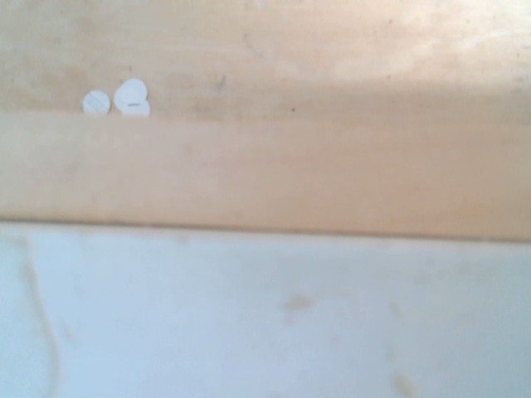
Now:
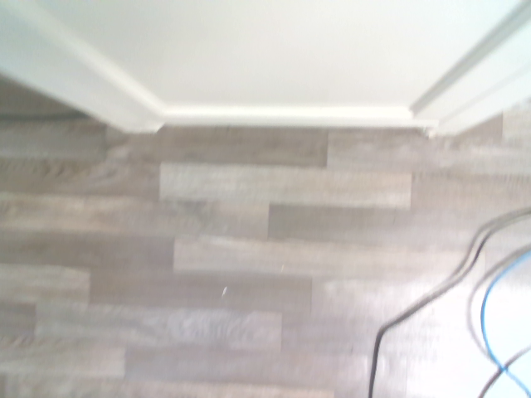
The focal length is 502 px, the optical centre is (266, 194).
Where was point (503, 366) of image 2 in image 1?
out of view
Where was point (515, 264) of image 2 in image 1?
out of view
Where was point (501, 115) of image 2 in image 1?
out of view
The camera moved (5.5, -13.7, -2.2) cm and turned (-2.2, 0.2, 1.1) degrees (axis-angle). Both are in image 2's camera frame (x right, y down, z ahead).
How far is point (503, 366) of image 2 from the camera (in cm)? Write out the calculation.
In image 1: out of view, so can't triangulate
Depth ≈ 88.1 cm
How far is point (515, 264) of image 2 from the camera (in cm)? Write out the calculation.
In image 1: out of view, so can't triangulate
Depth ≈ 88.0 cm
